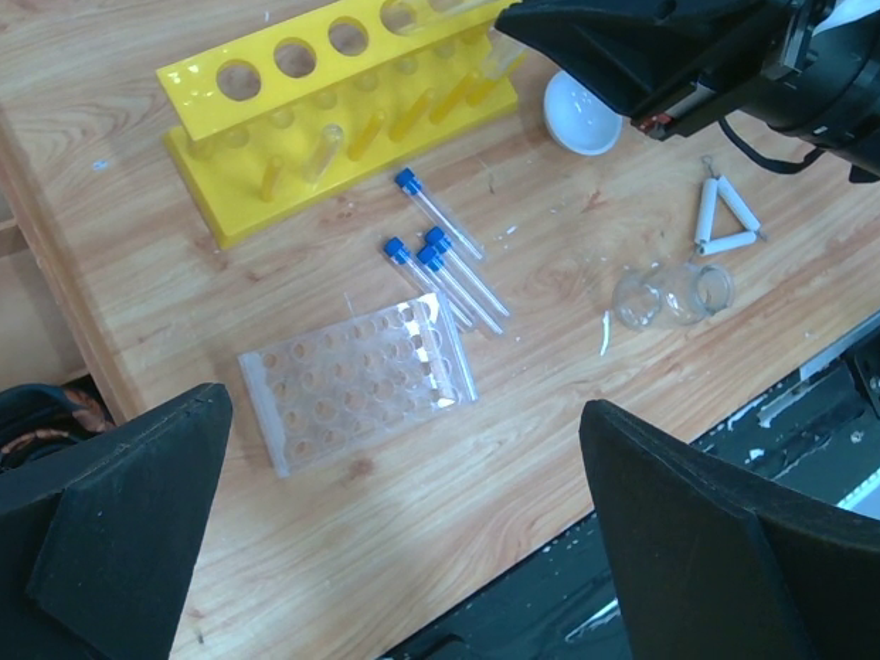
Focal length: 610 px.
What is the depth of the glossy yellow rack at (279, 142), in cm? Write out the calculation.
Real size ≈ 20.8 cm
Edges: (177, 166), (497, 13)
Size in the image = √((497 - 177)² + (166 - 13)²) = 355 px
Depth = focal length · real size / size in the image = 610 · 20.8 / 355 = 35.7 cm
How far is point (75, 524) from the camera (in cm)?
8.2
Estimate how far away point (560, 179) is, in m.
0.458
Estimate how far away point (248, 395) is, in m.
0.382
